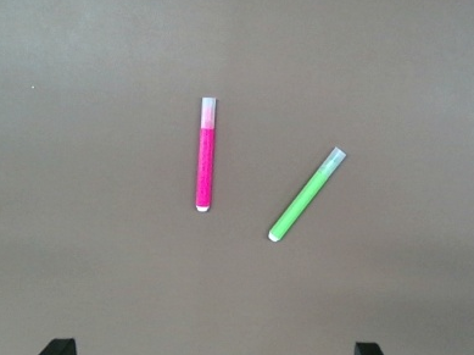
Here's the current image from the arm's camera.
### Passing an item from the spot of the magenta pen at (206, 171) to the spot of the green pen at (306, 194), which image direction does it move: right or left?
A) right
B) left
A

### If I want a cropped picture showing the magenta pen at (206, 171) without the green pen at (306, 194), should I cut from the right or left side?
A) left
B) right
B

